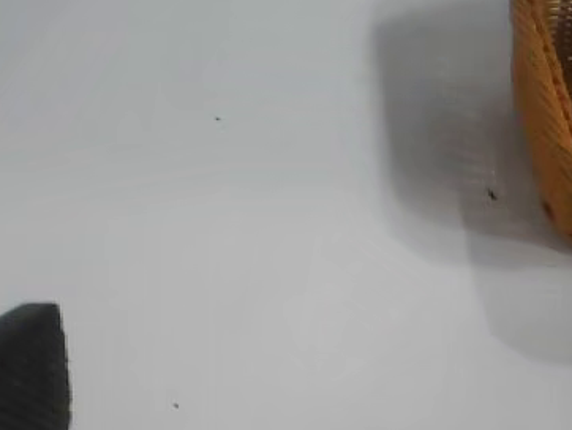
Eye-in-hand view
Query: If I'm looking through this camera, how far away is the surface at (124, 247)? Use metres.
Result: 0.449 metres
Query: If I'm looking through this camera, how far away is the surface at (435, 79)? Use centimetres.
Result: 53.1 centimetres
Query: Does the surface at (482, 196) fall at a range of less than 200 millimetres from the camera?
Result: no
